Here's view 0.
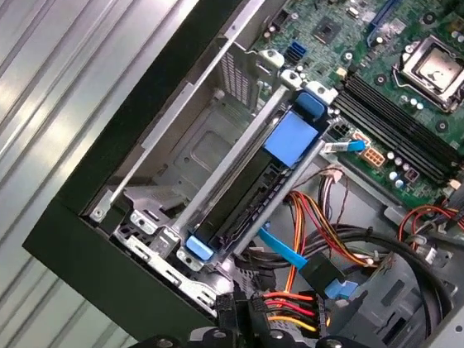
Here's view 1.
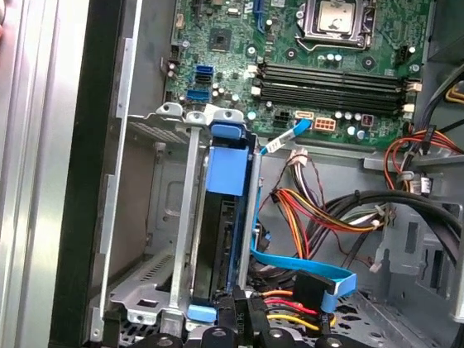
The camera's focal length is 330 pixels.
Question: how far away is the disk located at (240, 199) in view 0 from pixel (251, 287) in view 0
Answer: 109 mm

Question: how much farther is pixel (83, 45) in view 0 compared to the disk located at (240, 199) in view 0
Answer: 162 mm

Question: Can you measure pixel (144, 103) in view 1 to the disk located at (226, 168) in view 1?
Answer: 137 mm

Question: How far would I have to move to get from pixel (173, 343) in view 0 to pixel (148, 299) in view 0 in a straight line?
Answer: 84 mm

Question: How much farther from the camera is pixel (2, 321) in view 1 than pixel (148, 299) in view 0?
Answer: 175 mm

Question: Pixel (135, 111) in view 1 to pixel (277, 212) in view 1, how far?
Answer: 172 mm

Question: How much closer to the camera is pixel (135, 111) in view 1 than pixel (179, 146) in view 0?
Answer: 76 mm

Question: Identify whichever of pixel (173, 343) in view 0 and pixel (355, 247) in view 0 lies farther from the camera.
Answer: pixel (355, 247) in view 0

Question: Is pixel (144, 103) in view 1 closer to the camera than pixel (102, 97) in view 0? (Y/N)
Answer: Y

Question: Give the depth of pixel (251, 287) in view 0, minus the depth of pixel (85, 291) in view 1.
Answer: 96 mm

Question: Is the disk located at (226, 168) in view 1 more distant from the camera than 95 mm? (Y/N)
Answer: Y

